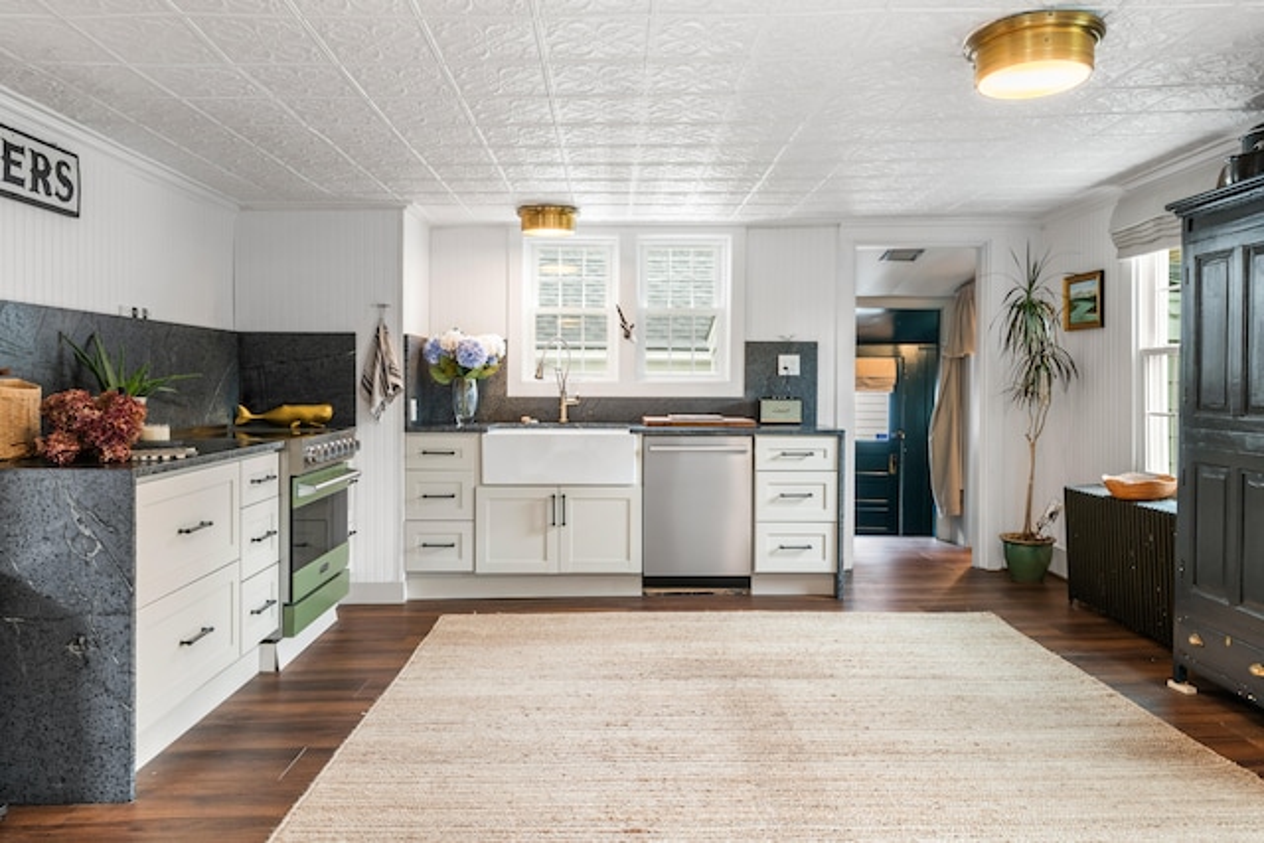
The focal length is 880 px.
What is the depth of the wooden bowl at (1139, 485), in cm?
433.2
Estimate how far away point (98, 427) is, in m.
2.713
